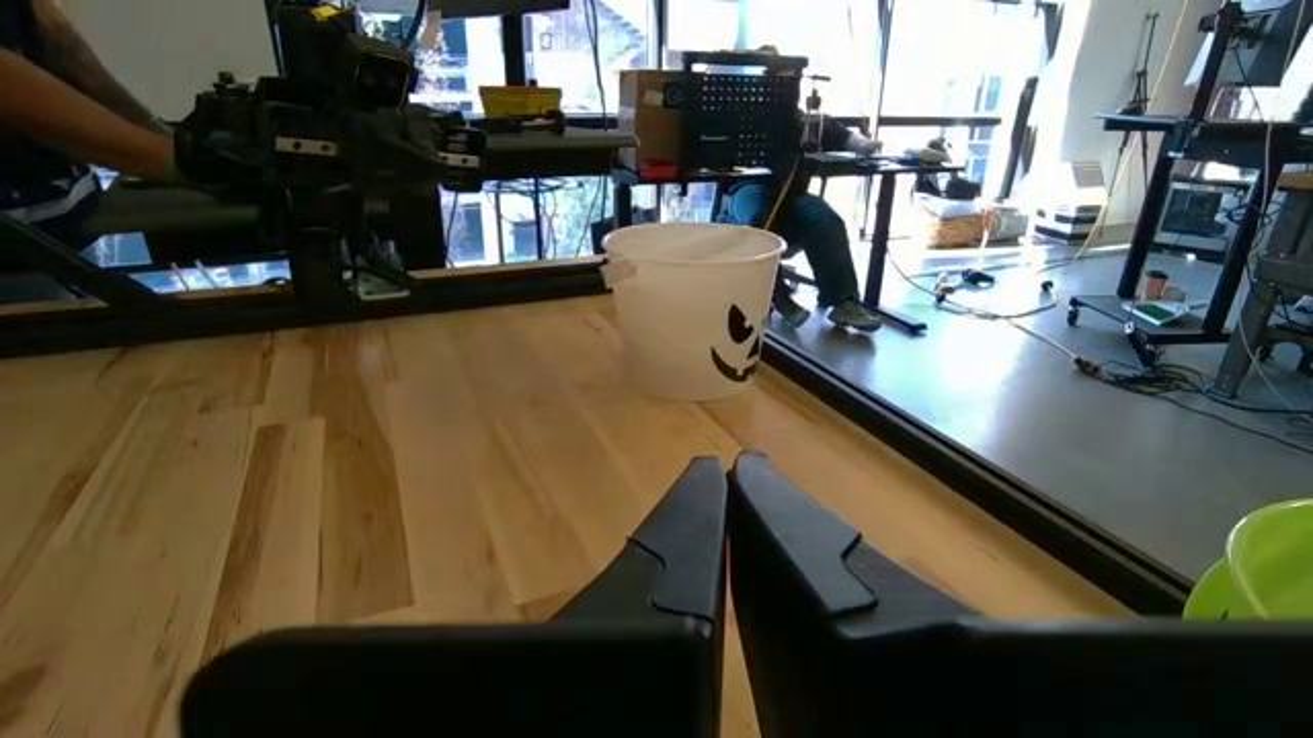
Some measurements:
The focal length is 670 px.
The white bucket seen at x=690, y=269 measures 11.7 centimeters across.
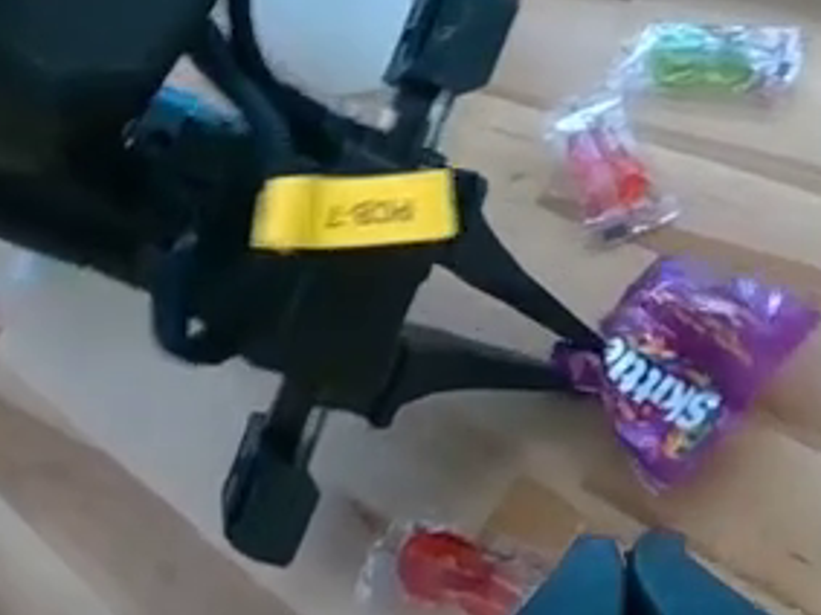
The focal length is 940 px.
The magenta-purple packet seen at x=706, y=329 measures 6.6 centimeters across.
